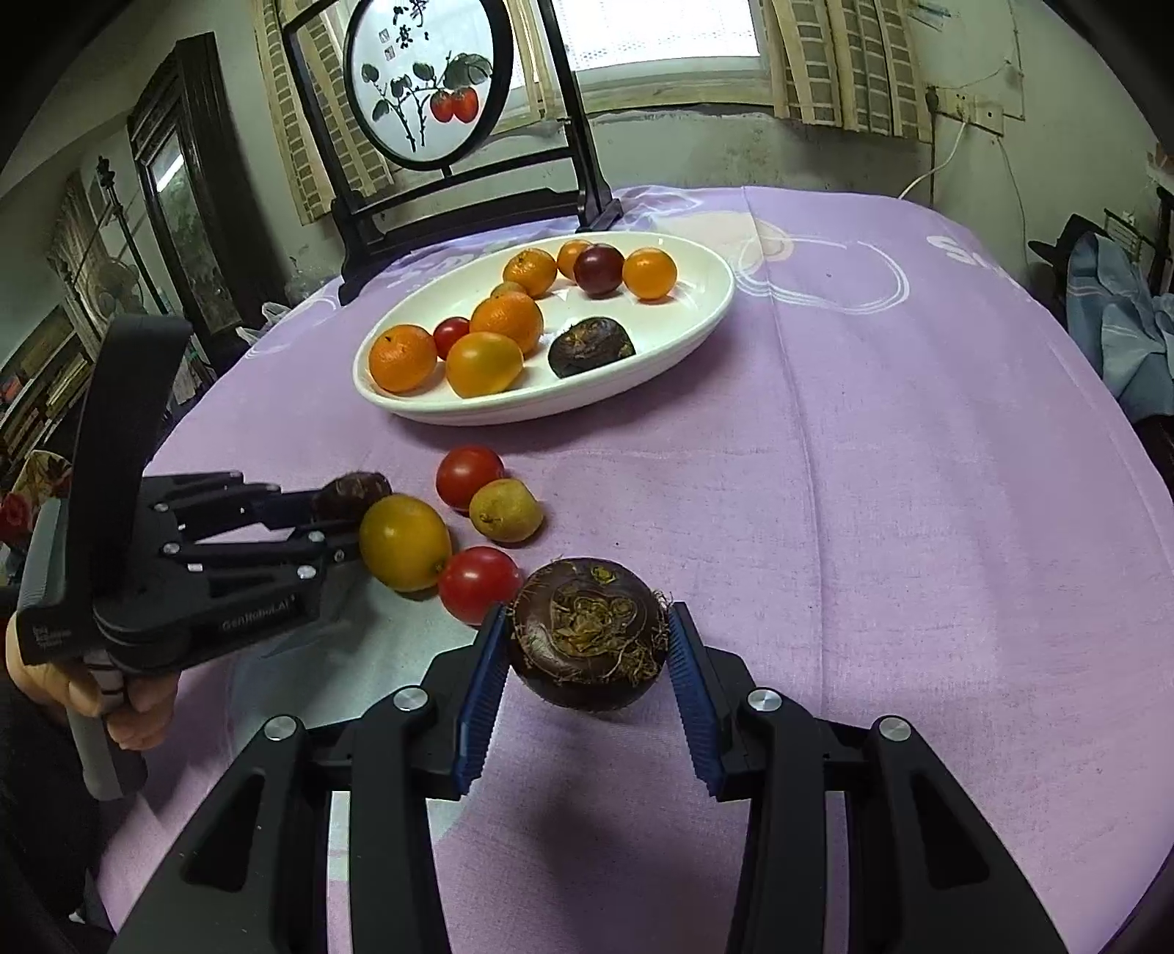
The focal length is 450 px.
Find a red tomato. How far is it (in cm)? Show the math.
Location: (467, 468)
Opposite edges: (441, 497), (491, 450)
Span in the image = √((491 − 441)² + (497 − 450)²) = 69 px
Real span ≈ 3.0 cm
Depth = focal length × real span ÷ span in the image = 450 × 3.0 ÷ 69 = 19.6 cm
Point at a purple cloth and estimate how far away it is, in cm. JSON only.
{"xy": [890, 492], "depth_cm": 15.7}
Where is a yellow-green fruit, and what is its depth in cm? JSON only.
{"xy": [405, 544], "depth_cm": 16.3}
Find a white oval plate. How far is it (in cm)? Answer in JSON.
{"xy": [536, 398], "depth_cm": 19.1}
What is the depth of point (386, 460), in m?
0.24
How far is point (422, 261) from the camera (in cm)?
51.2
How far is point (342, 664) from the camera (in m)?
0.16
